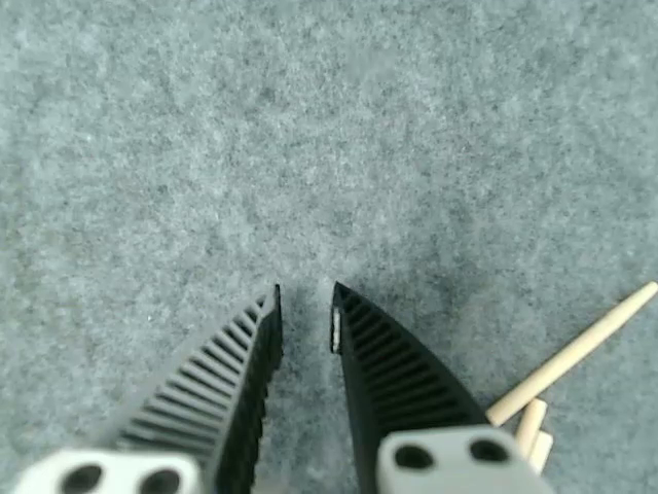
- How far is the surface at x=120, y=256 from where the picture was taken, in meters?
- Approx. 0.123 meters.
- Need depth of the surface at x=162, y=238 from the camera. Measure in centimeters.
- Approx. 12.4 centimeters.
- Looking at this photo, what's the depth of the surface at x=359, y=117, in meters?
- Approx. 0.133 meters.
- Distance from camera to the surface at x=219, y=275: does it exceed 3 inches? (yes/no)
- Yes.
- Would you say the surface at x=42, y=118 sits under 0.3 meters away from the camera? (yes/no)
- Yes.
